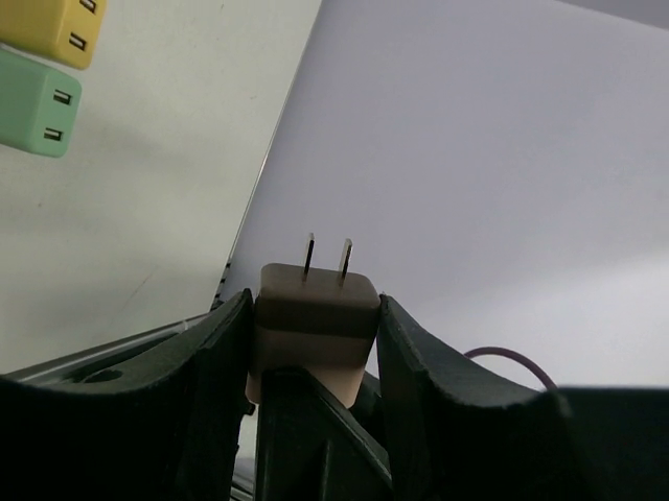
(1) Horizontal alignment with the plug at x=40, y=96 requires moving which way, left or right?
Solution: left
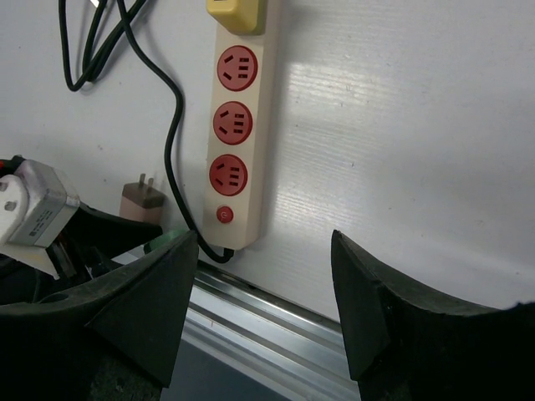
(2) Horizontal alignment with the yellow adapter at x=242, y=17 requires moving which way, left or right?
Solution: left
